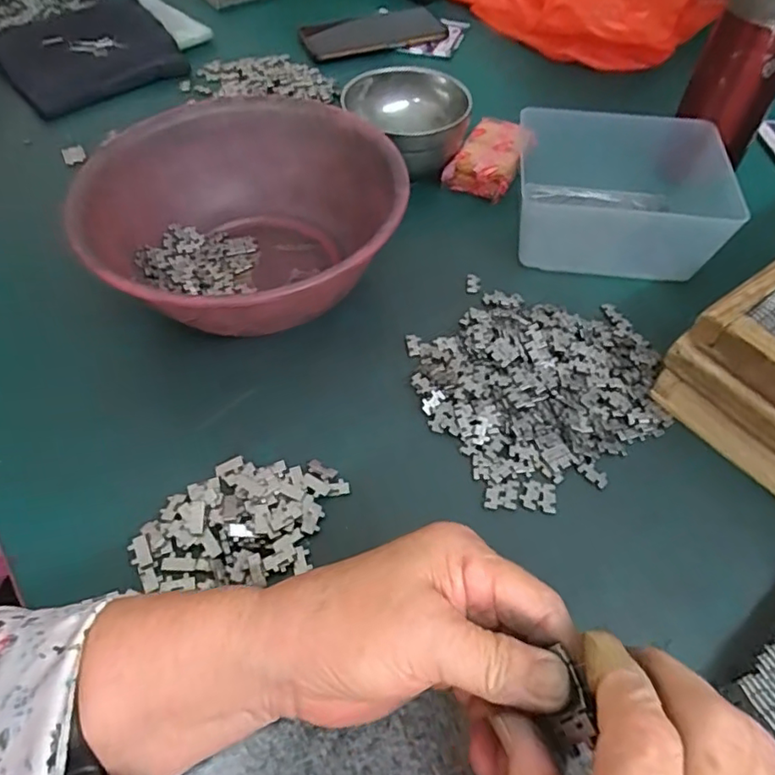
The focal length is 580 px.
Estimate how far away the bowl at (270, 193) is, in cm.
40.9
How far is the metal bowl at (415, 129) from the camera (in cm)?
50.5
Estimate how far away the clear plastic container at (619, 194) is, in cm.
46.2
